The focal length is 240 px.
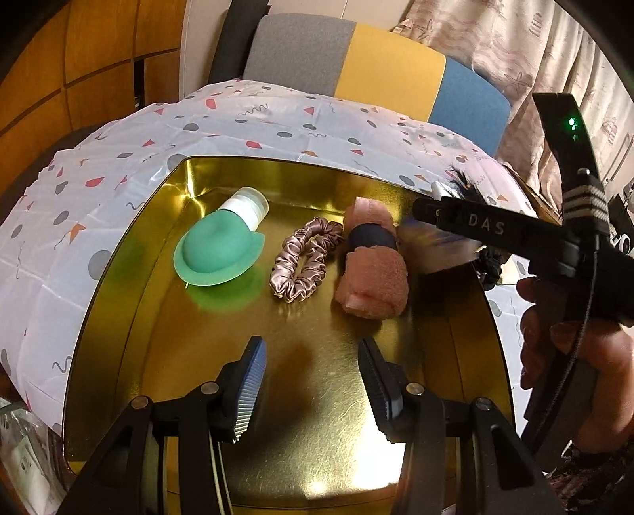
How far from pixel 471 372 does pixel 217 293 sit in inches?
8.54

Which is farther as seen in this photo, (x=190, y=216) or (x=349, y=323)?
(x=190, y=216)

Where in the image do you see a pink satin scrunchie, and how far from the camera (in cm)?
(305, 261), 19.3 cm

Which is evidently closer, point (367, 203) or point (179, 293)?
point (179, 293)

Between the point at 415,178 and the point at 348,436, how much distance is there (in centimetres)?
41.5

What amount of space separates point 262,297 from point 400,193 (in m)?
0.180

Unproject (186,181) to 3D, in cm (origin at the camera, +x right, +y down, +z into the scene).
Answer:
(-12.9, -9.8, 21.5)

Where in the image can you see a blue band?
[372, 235]

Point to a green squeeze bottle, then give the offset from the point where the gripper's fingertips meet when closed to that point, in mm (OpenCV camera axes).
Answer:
[217, 253], offset (-66, -51, 32)

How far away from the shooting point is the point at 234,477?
0.345 feet

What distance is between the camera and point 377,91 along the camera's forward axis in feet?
2.299

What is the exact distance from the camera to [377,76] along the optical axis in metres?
0.657

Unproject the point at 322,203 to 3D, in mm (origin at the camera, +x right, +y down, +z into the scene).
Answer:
(12, -79, 256)

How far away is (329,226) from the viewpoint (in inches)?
8.13

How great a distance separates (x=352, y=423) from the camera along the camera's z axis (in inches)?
5.57

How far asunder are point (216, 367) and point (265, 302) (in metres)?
0.062

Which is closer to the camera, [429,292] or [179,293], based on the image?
[179,293]

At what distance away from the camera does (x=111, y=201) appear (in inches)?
8.35

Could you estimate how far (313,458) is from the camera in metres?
0.123

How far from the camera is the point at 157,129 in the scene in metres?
0.333

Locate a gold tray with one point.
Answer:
(119, 317)
